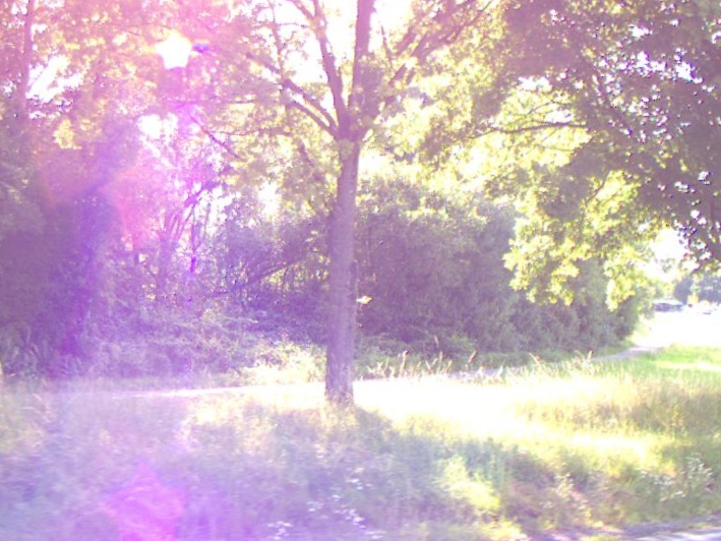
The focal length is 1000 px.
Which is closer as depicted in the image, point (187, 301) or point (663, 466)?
point (663, 466)

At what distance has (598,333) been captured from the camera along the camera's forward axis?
71.4 m

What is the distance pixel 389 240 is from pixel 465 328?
9.53 metres

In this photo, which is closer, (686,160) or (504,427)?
(504,427)

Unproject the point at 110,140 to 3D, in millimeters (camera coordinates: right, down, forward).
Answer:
(-5819, -2911, 22830)

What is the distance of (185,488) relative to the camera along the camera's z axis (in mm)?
7890

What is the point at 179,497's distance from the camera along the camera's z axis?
769 cm

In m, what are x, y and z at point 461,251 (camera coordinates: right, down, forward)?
(3.69, -0.65, 39.54)

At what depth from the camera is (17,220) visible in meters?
21.8

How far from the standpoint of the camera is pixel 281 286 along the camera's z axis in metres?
40.1

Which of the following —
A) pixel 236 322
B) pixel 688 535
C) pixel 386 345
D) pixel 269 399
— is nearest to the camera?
pixel 688 535

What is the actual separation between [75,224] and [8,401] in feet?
40.2

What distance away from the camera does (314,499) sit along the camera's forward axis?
8450 millimetres

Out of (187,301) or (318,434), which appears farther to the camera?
(187,301)

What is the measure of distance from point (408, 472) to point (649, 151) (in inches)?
428

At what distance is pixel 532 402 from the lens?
15149mm

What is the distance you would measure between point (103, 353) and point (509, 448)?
568 inches

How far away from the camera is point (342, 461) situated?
915 centimetres

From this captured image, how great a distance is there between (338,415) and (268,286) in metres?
26.9

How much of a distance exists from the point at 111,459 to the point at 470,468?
12.3 feet

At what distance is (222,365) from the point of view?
26.3 metres

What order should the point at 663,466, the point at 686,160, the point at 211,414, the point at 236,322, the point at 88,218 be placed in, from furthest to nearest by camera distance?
the point at 236,322 → the point at 88,218 → the point at 686,160 → the point at 211,414 → the point at 663,466

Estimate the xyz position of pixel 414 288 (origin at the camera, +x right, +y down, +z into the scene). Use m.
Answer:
(2.02, 0.69, 41.41)
